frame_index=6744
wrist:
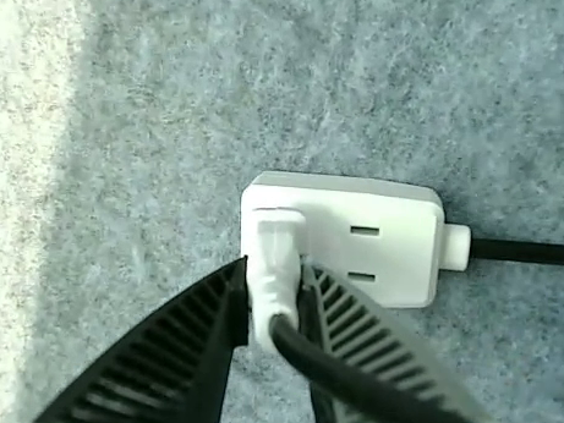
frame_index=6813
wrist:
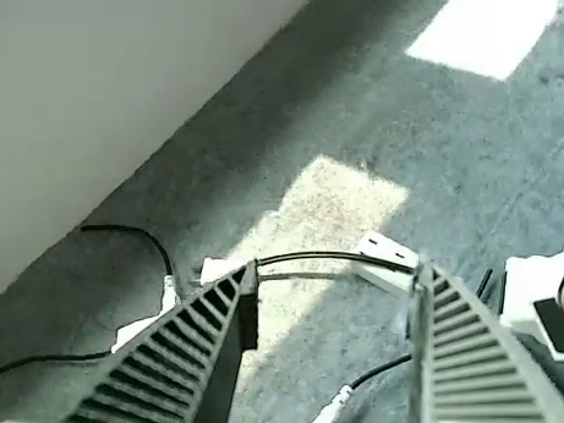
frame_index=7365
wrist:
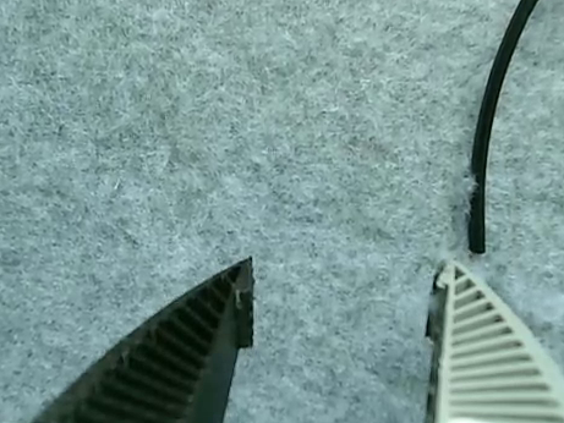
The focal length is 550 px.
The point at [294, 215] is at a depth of 162 mm.
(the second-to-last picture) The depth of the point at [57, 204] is 479 mm.
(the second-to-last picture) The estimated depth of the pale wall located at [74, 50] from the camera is 433 mm.
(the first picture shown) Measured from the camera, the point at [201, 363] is 99 mm away.
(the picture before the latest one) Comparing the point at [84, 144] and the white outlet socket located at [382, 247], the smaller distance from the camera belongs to the white outlet socket located at [382, 247].
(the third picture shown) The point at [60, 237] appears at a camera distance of 166 mm.
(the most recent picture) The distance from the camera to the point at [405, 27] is 162 mm.
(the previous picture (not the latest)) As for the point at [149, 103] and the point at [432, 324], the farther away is the point at [149, 103].
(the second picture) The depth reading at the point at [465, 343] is 100 mm.
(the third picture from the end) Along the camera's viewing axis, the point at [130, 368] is 96 mm out.
